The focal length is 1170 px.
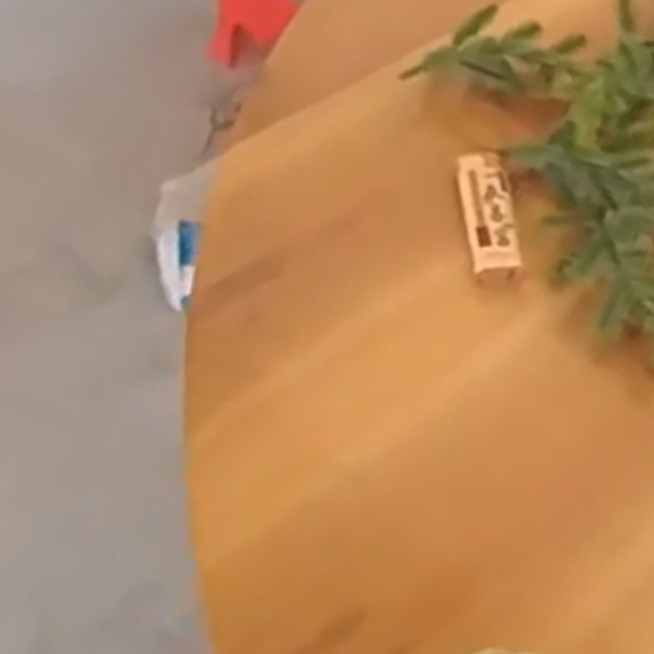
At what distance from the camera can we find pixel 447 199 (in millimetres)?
560

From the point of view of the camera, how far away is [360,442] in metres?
0.49

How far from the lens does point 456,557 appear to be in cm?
45.1

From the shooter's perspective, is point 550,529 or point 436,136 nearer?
point 550,529

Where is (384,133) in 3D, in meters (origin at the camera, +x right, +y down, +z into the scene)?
(0.030, -0.100, 0.603)

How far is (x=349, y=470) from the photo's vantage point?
1.569 feet

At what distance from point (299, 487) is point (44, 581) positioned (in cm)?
83.0

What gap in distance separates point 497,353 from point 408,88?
0.553 feet

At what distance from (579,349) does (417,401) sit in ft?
0.25

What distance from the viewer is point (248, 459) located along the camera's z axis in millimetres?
480

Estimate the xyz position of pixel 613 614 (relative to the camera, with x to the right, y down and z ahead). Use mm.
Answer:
(106, 106, 433)

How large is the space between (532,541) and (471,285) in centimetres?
12.7

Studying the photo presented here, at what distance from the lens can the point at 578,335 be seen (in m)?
0.52

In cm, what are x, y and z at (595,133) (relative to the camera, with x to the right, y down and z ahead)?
(12.7, -9.1, 54.0)

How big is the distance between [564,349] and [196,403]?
15.9 centimetres

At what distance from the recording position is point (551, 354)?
51.0 cm

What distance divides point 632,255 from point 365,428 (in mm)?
137

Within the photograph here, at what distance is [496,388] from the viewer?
1.641 feet

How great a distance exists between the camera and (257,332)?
52.3 centimetres
